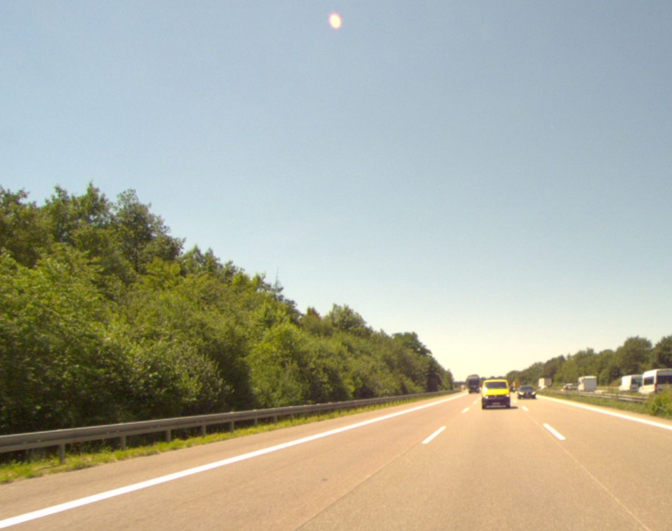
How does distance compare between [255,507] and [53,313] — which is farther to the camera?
[53,313]

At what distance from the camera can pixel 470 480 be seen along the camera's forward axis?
8.67 meters

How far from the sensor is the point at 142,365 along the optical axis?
24608 millimetres

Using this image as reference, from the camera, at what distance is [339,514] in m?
7.09

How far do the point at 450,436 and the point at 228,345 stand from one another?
689 inches

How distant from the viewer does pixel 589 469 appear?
8.93 metres

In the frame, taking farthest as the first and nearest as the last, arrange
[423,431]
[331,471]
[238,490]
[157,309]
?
[157,309] > [423,431] > [331,471] > [238,490]

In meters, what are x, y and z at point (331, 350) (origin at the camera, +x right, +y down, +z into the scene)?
(-0.11, 7.73, 52.70)

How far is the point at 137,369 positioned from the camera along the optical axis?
24387 millimetres

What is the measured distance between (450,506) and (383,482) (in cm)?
251

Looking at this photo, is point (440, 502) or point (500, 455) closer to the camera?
point (440, 502)

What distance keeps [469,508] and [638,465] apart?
4.67 m

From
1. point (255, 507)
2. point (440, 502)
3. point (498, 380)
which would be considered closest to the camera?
point (440, 502)

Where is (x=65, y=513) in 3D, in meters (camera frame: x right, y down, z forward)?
(-3.66, 3.52, 8.59)

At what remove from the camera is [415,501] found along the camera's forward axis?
7.50 m

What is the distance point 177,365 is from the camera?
28.8 m

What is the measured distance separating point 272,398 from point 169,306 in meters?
7.51

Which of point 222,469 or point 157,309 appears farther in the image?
point 157,309

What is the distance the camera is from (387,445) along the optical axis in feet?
49.5

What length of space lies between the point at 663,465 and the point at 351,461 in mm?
6798

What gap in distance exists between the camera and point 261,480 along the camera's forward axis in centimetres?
1037

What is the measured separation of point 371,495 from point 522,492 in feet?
7.65

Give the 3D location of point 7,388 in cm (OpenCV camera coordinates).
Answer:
(-982, 410, 2056)
